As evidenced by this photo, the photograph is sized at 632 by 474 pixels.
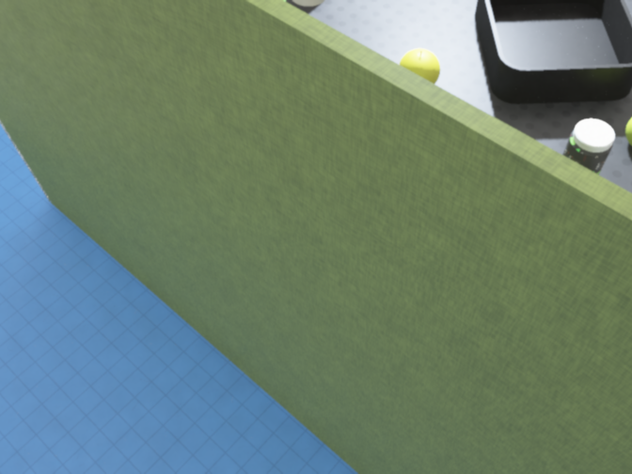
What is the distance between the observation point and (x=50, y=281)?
1.813 meters

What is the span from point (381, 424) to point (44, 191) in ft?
4.188

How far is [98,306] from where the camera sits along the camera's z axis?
5.785 feet

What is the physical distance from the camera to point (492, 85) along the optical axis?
1264 mm

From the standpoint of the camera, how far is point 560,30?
1.359 metres

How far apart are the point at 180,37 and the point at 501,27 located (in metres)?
0.896

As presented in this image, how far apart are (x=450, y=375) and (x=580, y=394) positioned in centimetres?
19.8

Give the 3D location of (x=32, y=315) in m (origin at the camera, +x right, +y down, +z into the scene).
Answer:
(-0.750, 0.208, 1.756)

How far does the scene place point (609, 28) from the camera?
1333 millimetres

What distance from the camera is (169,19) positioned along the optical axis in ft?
2.227

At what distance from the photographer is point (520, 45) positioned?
1338 mm

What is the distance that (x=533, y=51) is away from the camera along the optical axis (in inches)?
52.23

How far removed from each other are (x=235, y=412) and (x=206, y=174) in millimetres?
850

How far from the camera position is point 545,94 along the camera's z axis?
48.39 inches

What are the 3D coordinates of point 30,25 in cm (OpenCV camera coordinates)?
(-43.2, -32.0, 100.7)

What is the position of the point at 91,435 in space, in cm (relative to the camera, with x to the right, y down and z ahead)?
(-53.0, 47.1, 156.7)
